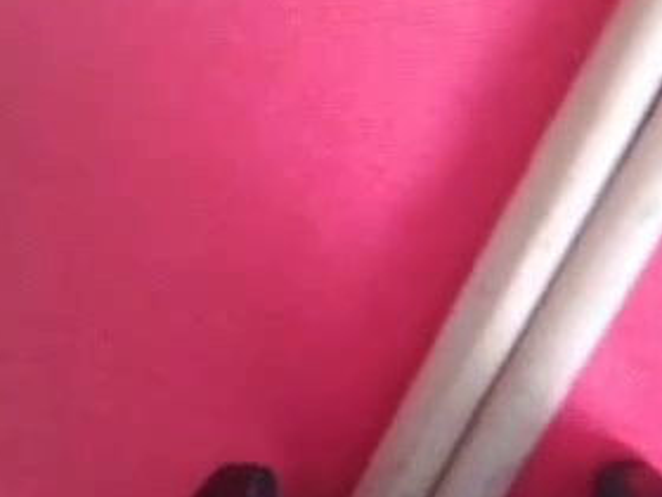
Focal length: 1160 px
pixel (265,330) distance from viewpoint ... 122 millimetres
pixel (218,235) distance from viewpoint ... 119 millimetres
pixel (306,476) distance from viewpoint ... 127 millimetres
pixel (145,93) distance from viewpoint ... 115 millimetres
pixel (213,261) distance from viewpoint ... 120 millimetres
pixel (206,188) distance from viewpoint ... 117 millimetres
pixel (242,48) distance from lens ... 112 millimetres
